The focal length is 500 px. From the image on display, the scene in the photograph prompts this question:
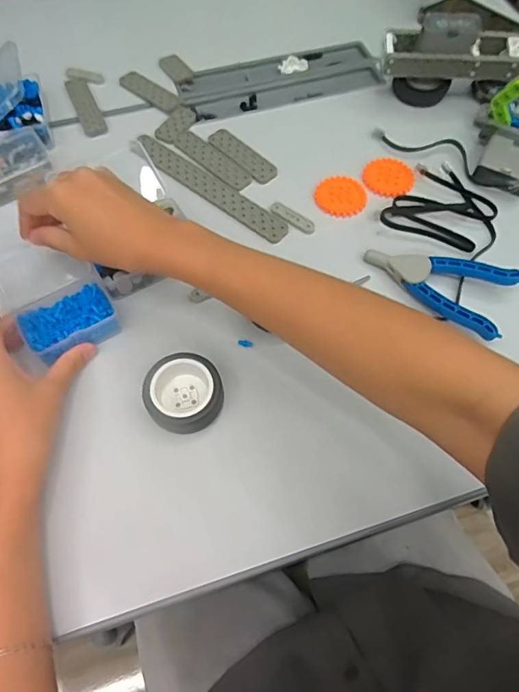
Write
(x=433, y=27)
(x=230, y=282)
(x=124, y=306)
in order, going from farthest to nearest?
(x=433, y=27) → (x=124, y=306) → (x=230, y=282)

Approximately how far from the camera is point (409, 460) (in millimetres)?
370

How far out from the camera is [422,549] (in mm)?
476

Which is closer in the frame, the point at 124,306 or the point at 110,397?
the point at 110,397

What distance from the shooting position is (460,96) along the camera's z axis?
0.574m

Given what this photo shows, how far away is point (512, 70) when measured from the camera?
51.0 centimetres

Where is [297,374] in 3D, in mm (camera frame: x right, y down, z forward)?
(31, 23, 407)

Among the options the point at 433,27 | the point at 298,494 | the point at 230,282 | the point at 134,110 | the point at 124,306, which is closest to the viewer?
the point at 230,282

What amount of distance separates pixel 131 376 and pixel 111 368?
1.9cm

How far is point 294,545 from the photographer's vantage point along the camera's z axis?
35.7 centimetres

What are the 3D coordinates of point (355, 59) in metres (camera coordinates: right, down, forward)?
(0.116, -0.348, 0.605)

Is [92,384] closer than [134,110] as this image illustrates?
Yes

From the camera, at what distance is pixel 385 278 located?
45.1 cm

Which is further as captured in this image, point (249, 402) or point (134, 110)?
point (134, 110)

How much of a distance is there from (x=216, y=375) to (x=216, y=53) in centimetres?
57.3

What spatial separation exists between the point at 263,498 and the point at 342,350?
0.138 m

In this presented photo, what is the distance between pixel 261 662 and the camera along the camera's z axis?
0.424 metres

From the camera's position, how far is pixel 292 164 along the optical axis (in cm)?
51.5

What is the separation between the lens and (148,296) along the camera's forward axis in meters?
0.444

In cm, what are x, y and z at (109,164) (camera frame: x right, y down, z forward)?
(-15.5, -18.8, 51.2)

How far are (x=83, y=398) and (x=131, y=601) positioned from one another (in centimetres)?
15.5

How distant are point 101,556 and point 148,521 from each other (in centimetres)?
3.7

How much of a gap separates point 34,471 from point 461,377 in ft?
0.919
